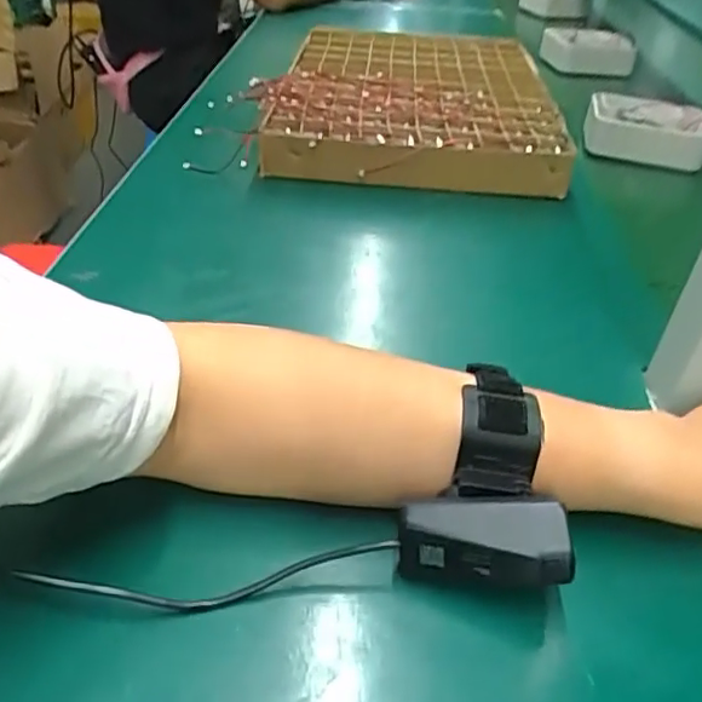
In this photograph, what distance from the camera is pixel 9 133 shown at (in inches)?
75.60

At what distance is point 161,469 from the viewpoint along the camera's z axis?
0.31 m

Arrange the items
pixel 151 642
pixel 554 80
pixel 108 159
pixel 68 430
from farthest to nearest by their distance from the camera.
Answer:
pixel 108 159, pixel 554 80, pixel 151 642, pixel 68 430

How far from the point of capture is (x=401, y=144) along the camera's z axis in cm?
60.5

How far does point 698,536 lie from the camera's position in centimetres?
31.6

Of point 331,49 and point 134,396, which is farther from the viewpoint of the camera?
point 331,49

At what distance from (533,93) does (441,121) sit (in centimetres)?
17.8

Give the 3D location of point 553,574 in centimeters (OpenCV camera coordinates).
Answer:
(8.1, 8.9, 26.9)

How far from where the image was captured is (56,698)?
248 mm

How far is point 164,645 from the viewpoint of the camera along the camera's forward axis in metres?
0.27

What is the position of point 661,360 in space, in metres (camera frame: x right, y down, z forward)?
(0.185, 0.005, 0.400)

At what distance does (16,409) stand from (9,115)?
2032 mm

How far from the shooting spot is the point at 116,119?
1.59 meters

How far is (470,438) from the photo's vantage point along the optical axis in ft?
0.97

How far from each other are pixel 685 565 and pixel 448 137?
435 mm

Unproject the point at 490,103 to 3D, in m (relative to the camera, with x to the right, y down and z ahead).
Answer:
(0.145, -0.257, 0.699)

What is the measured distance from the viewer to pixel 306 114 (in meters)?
0.66

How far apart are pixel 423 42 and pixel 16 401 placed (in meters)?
0.80

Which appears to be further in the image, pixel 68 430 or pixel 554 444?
pixel 554 444

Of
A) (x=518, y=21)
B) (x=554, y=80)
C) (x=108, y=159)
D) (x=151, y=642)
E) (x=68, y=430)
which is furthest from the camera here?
(x=108, y=159)

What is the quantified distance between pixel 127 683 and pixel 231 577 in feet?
0.18

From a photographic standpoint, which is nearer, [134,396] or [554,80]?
[134,396]

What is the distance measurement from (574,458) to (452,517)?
0.203ft
